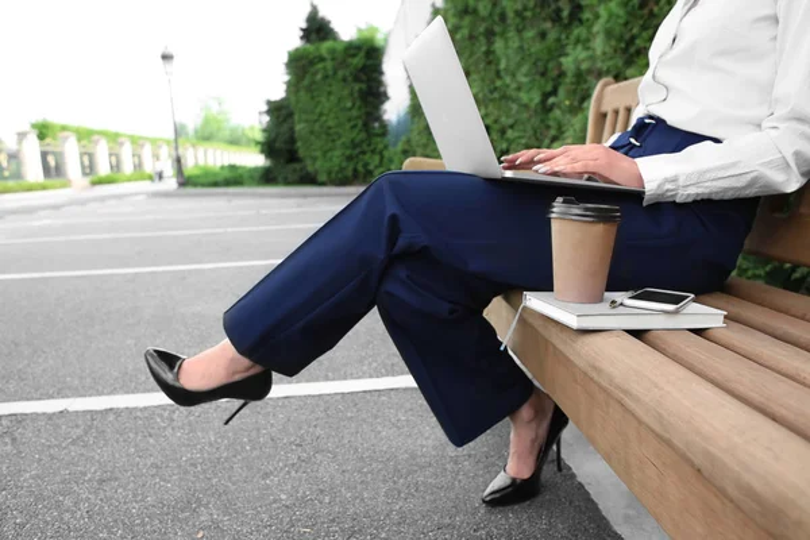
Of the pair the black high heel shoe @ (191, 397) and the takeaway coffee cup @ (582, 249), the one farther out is the black high heel shoe.
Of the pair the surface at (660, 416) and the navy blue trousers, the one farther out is the navy blue trousers.
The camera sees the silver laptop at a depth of 37.1 in.
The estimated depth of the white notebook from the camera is 34.4 in.
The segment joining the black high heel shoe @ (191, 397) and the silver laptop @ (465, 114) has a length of 22.3 in.
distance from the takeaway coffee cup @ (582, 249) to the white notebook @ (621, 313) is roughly 3.5 in
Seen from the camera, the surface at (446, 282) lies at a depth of 39.4 in.
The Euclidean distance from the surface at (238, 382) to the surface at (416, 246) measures 13.3 in.
